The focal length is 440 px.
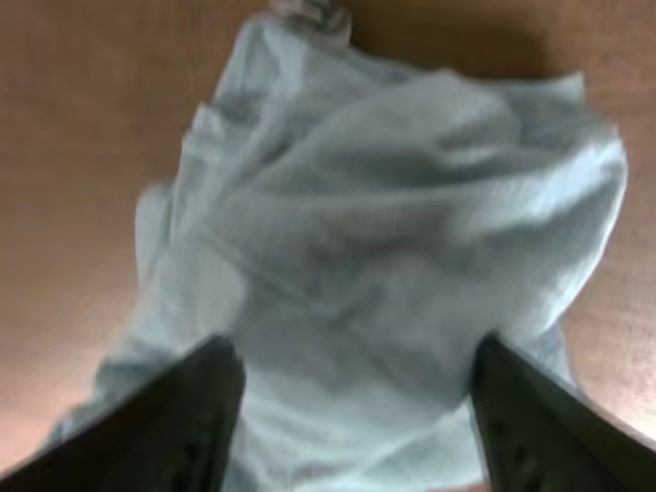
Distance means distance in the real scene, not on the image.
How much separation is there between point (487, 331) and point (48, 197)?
28.0cm

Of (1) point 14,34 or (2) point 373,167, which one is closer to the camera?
(2) point 373,167

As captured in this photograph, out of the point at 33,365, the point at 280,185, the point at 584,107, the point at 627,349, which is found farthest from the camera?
the point at 33,365

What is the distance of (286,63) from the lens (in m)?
0.171

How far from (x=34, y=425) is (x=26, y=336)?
0.289 ft

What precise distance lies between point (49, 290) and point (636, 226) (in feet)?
1.119

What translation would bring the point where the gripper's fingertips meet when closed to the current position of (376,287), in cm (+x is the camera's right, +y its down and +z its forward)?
(0.6, -2.5, 1.0)

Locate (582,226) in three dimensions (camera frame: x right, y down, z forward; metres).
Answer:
(0.068, -0.005, 0.113)

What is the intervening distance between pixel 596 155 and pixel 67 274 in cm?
30.5

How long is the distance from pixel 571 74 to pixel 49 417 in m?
0.418

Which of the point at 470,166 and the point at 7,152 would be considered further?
the point at 7,152

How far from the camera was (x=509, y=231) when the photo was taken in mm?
108

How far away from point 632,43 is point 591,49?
12mm

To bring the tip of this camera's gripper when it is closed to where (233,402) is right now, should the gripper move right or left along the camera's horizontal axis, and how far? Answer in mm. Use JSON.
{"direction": "left", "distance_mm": 26}

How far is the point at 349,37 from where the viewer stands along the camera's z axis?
179 mm

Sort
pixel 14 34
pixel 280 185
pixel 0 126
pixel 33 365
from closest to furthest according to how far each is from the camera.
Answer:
pixel 280 185
pixel 14 34
pixel 0 126
pixel 33 365

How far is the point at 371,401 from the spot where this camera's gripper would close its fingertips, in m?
0.008

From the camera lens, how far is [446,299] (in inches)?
4.07

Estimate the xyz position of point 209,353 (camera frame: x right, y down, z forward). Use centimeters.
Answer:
(-2.3, 2.1, 8.8)

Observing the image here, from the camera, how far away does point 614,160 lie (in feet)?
0.393

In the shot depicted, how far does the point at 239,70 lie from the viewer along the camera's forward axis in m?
0.182

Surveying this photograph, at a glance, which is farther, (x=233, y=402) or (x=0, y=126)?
(x=0, y=126)

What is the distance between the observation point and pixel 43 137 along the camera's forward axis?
26.8cm

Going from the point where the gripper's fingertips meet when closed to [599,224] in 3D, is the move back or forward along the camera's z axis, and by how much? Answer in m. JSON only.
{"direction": "forward", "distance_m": 0.020}

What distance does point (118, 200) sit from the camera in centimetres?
25.9

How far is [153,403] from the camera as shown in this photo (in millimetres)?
70

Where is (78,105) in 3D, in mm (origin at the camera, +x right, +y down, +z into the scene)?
(-136, -77, 250)
